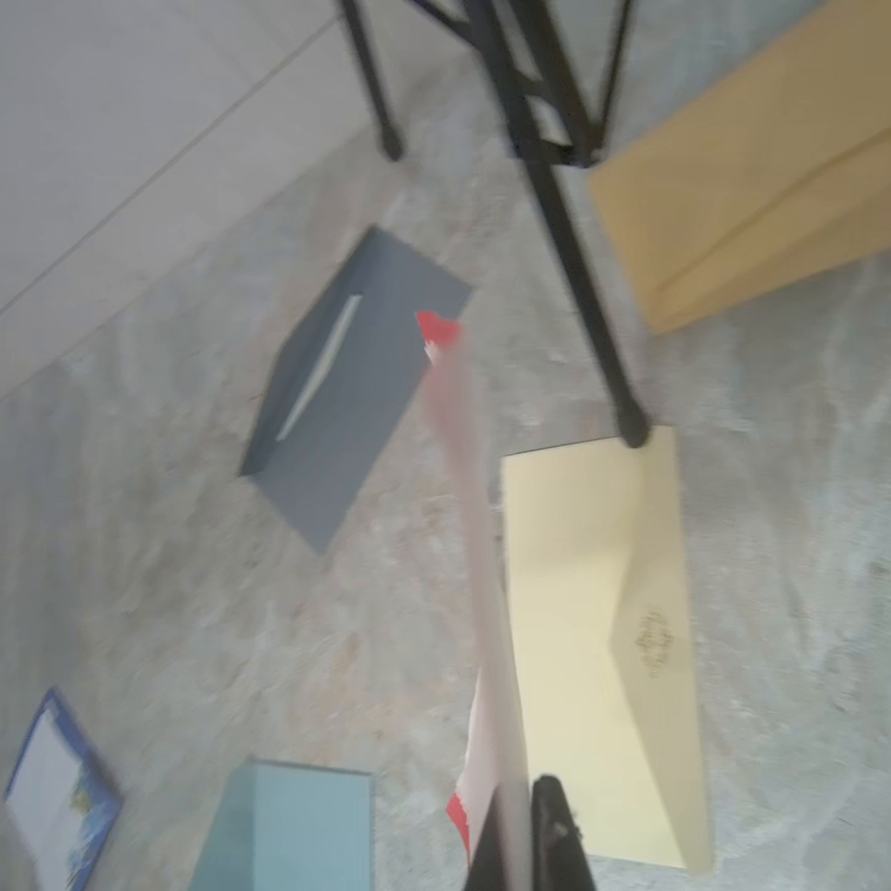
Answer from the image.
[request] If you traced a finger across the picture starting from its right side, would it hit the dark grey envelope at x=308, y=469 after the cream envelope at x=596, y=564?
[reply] yes
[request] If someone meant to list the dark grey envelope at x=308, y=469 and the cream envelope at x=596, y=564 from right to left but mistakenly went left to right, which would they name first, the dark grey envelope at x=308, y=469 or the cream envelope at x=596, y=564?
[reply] the dark grey envelope
